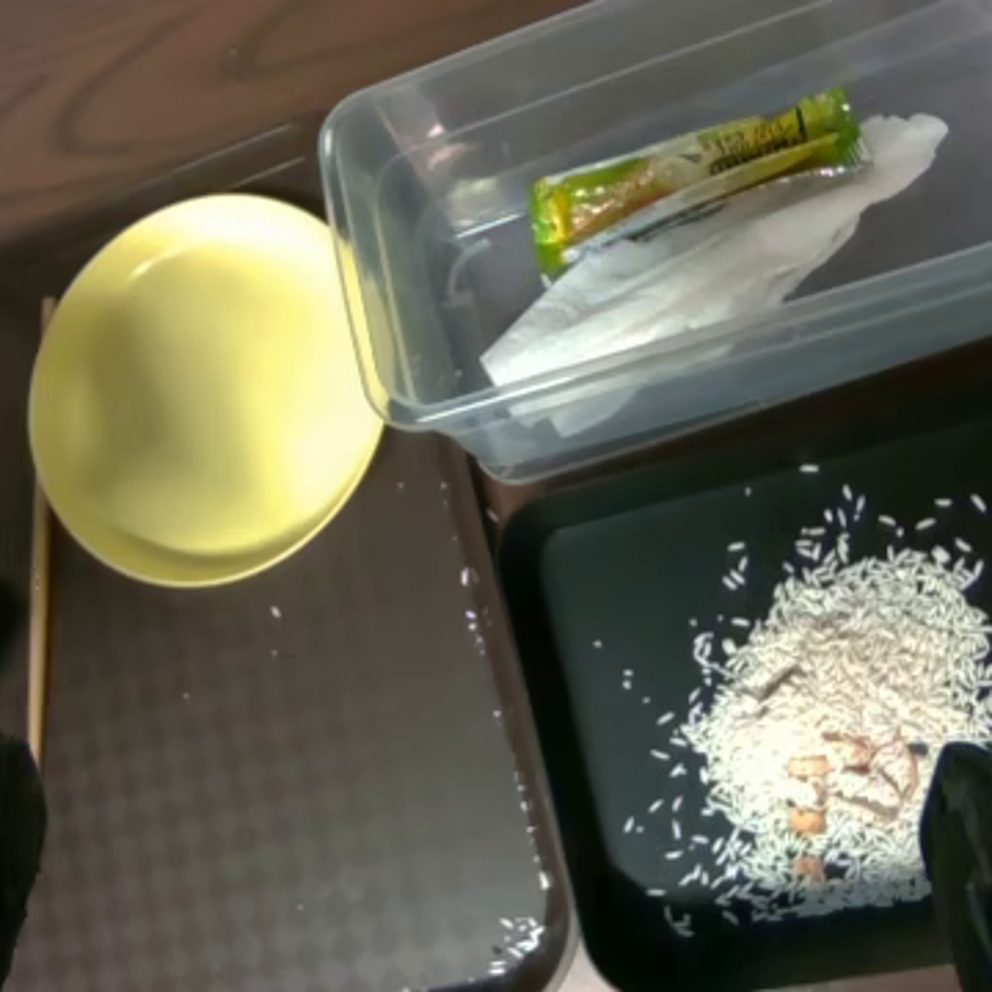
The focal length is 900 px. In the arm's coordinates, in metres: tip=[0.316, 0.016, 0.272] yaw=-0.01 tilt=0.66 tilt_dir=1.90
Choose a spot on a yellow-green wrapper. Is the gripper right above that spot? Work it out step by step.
Yellow-green wrapper: pixel (709, 163)
Where the gripper would land: (646, 705)
Gap right in the picture ≈ 0.035 m
Gap up in the picture ≈ 0.216 m
Picture right, in the arm's axes = (cos(yaw), sin(yaw)) = (cos(-0.01), sin(-0.01)) = (1.000, -0.010)
Picture up, in the arm's axes = (-sin(yaw), cos(yaw)) = (0.010, 1.000)
Move = gap right * picture right + gap up * picture up = 0.035 * (1.000, -0.010) + 0.216 * (0.010, 1.000) = (0.037, 0.216) m
Target = tip + move = (0.316, 0.016) + (0.037, 0.216) = (0.353, 0.232) m
Length of the move = sqrt(0.037^2 + 0.216^2) = 0.219 m
Lined up (within 0.02 m)? 0.219 >= 0.02, so no
